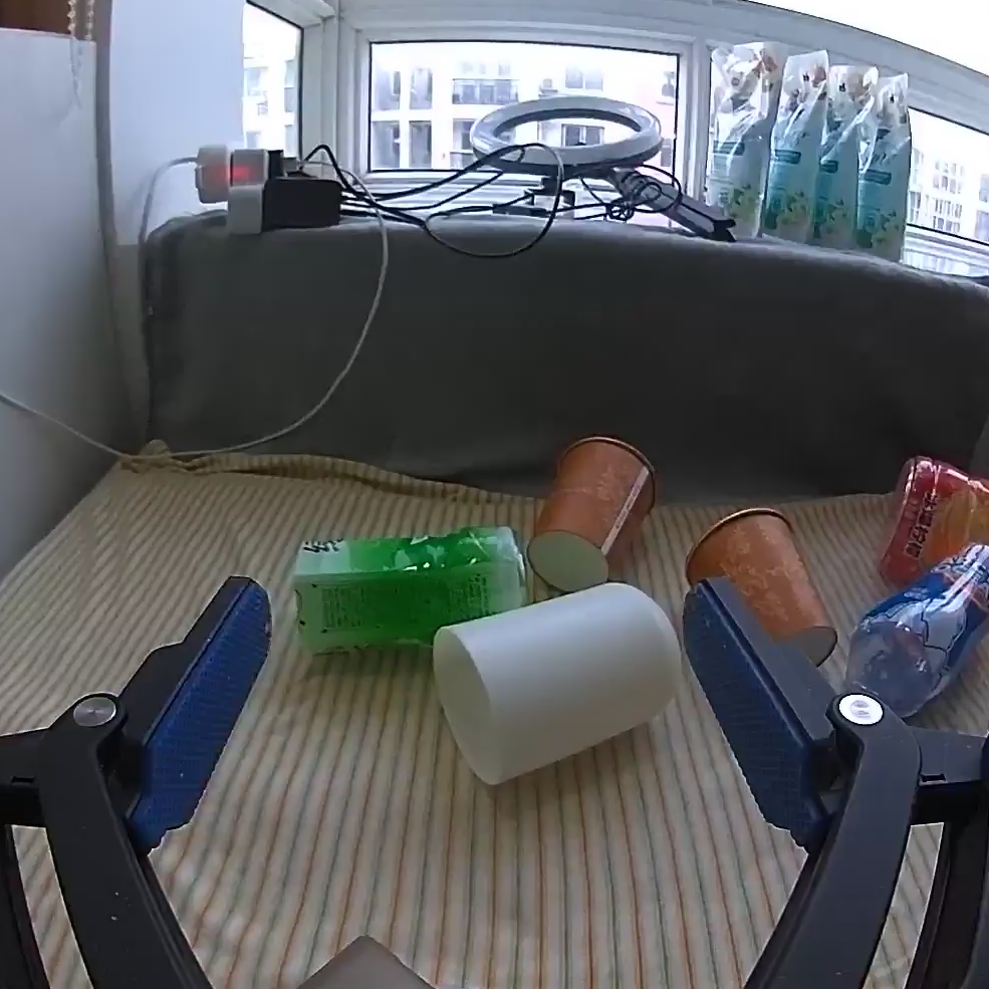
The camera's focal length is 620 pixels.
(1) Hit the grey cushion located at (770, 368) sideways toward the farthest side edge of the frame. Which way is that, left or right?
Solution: left
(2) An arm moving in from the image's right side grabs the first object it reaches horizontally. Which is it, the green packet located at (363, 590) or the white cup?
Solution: the white cup
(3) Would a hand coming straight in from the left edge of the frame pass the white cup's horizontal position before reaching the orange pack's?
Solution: yes
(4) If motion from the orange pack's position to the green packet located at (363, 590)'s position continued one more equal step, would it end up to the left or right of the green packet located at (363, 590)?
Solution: left
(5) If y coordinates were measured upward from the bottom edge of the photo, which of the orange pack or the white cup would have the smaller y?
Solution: the white cup
